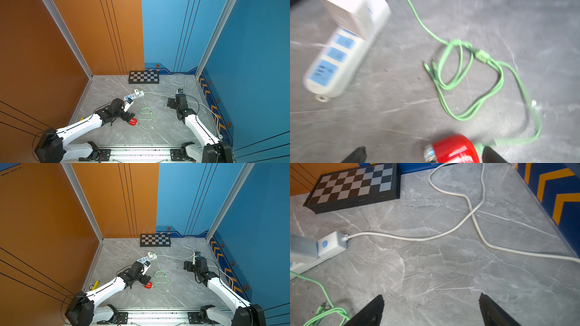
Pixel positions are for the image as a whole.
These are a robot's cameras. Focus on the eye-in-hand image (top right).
How far forward, along the gripper's axis, is the white-and-blue power strip at pixel x=334, y=58 from the tips of the jaws? Tell me briefly.
Answer: 13.2 centimeters.
How far forward, along the gripper's axis, is the shaver at pixel x=453, y=161 from the tips of the jaws? Tell me briefly.
Answer: 3.0 centimeters.
How far forward, along the gripper's axis, is the white charger block at pixel x=344, y=5 from the tips of the jaws? Tell me briefly.
Answer: 12.0 centimeters.
